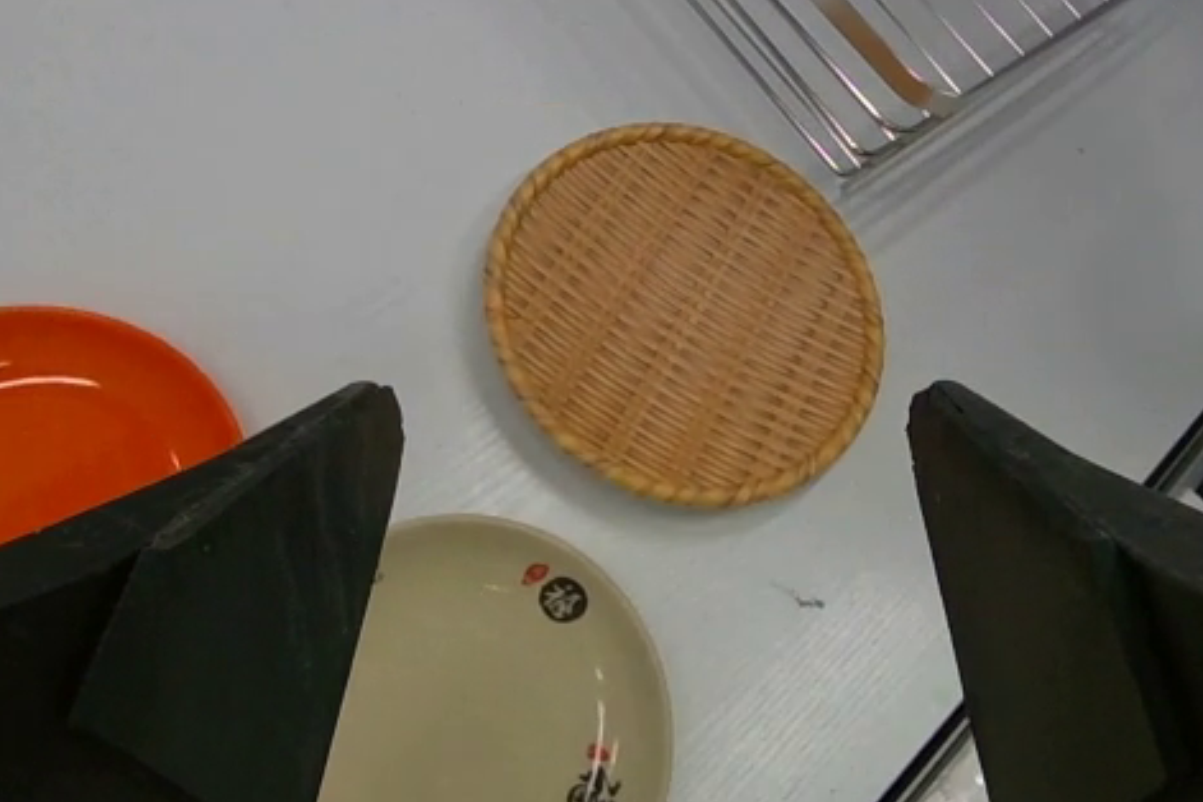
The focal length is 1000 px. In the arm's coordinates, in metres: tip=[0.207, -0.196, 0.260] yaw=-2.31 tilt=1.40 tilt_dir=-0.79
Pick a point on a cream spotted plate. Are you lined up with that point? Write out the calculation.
Cream spotted plate: at (501, 736)
Going straight down, the gripper lands at: (476, 649)
Offset right in the image ~ 0.012 m
Offset up in the image ~ -0.028 m
Image right, in the arm's axes = (cos(yaw), sin(yaw)) = (cos(-2.31), sin(-2.31)) = (-0.674, -0.739)
Image up, in the arm's axes = (-sin(yaw), cos(yaw)) = (0.739, -0.674)
Move = offset right * image right + offset up * image up = 0.012 * (-0.674, -0.739) + (-0.028) * (0.739, -0.674) = (-0.029, 0.010) m
New position = tip + move = (0.207, -0.196) + (-0.029, 0.010) = (0.178, -0.186) m
Length of the move = sqrt((-0.029)**2 + 0.010**2) = 0.031 m
Lined up (within 0.02 m)? 0.031 >= 0.02, so no
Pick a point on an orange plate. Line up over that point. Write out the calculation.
Orange plate: at (19, 417)
Going straight down, the gripper lands at: (476, 649)
Offset right in the image ~ -0.164 m
Offset up in the image ~ 0.067 m
Image right, in the arm's axes = (cos(yaw), sin(yaw)) = (cos(-2.31), sin(-2.31)) = (-0.674, -0.739)
Image up, in the arm's axes = (-sin(yaw), cos(yaw)) = (0.739, -0.674)
Move = offset right * image right + offset up * image up = -0.164 * (-0.674, -0.739) + 0.067 * (0.739, -0.674) = (0.160, 0.076) m
New position = tip + move = (0.207, -0.196) + (0.160, 0.076) = (0.367, -0.120) m
Length of the move = sqrt(0.160**2 + 0.076**2) = 0.177 m
Already lined up (within 0.02 m)? 0.177 >= 0.02, so no
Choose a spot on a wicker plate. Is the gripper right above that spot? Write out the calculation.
Wicker plate: at (683, 307)
Going straight down, the gripper lands at: (476, 649)
Offset right in the image ~ 0.074 m
Offset up in the image ~ 0.145 m
Image right, in the arm's axes = (cos(yaw), sin(yaw)) = (cos(-2.31), sin(-2.31)) = (-0.674, -0.739)
Image up, in the arm's axes = (-sin(yaw), cos(yaw)) = (0.739, -0.674)
Move = offset right * image right + offset up * image up = 0.074 * (-0.674, -0.739) + 0.145 * (0.739, -0.674) = (0.057, -0.152) m
New position = tip + move = (0.207, -0.196) + (0.057, -0.152) = (0.264, -0.348) m
Length of the move = sqrt(0.057**2 + (-0.152)**2) = 0.162 m
Lined up (within 0.02 m)? 0.162 >= 0.02, so no
